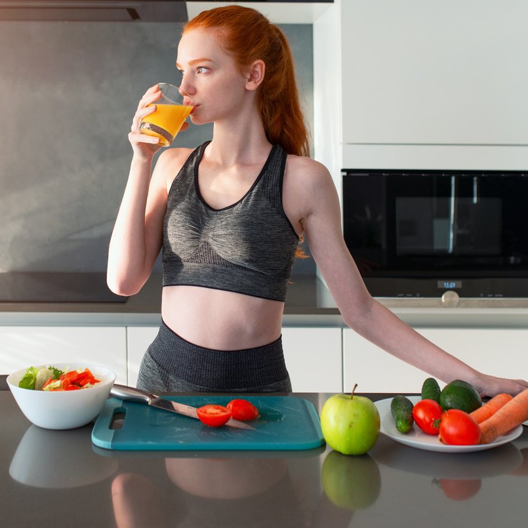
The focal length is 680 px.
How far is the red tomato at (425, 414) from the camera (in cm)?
93.8
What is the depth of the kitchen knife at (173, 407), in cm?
104.8
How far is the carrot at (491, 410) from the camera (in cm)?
96.7
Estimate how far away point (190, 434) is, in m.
0.96
